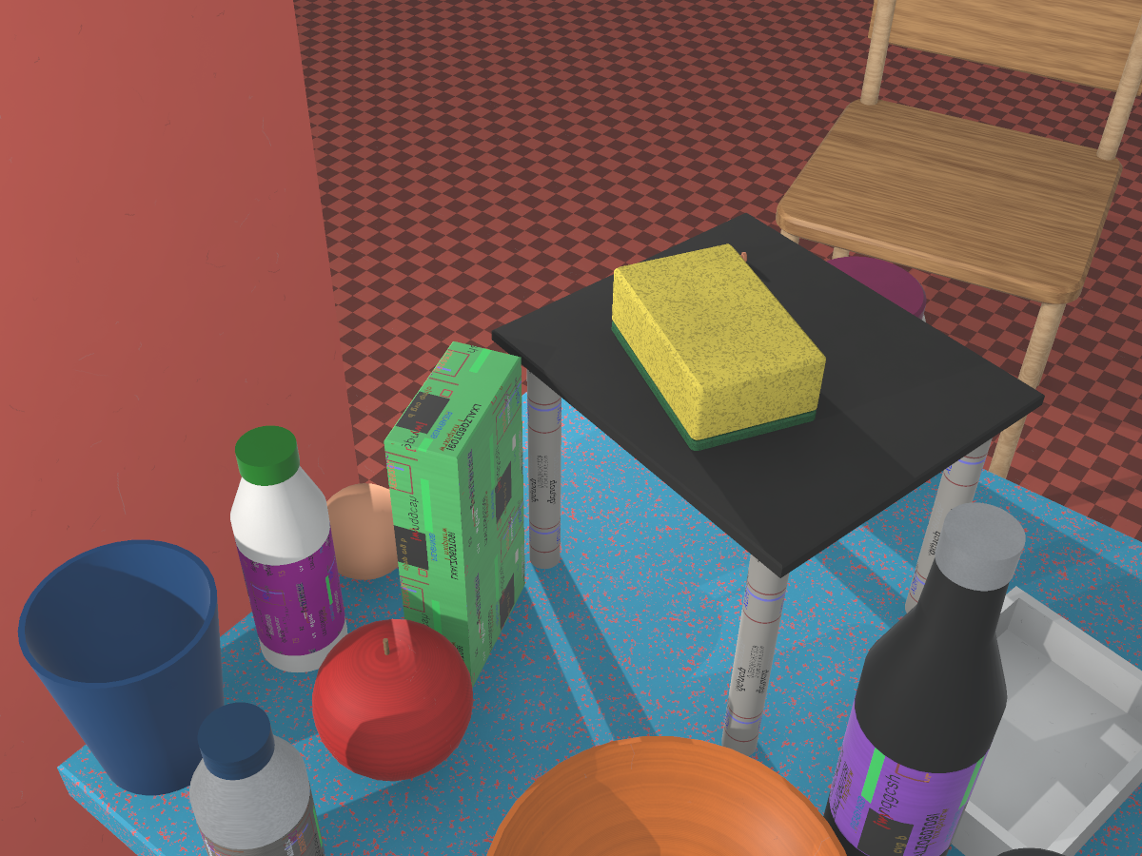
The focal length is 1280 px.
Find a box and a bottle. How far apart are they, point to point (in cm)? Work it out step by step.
Box: at (461, 499), depth ≈ 60.9 cm
Bottle: at (285, 553), depth ≈ 65.0 cm
Gap in the image plane ≈ 9.7 cm
Depth gap = 65.0 − 60.9 = 4.1 cm
Straight-line distance = √(gap in the image plane² + depth gap²) = √(9.7² + 4.1²) = 10.5 cm
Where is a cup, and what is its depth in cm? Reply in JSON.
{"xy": [127, 636], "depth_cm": 66.8}
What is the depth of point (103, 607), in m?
0.651
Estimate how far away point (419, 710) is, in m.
0.620
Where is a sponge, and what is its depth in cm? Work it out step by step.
Pixel: (716, 346)
Edge pixels: (650, 387), (779, 302)
Apparent size = √((779 − 650)² + (387 − 302)²) = 154 px
Real size ≈ 7.5 cm
Depth = focal length × real size ÷ apparent size = 1280 × 7.5 ÷ 154 = 62.3 cm
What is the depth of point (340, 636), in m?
0.718
